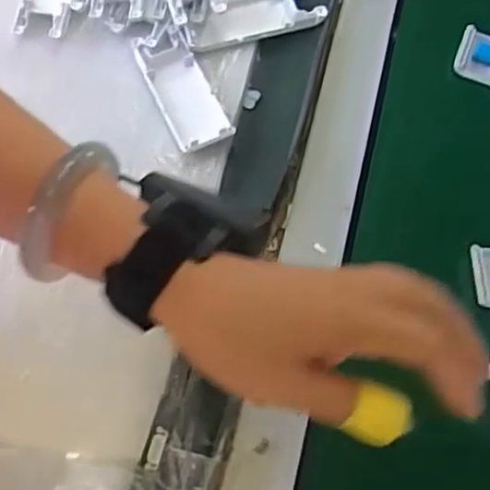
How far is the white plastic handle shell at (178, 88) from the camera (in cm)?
48.5
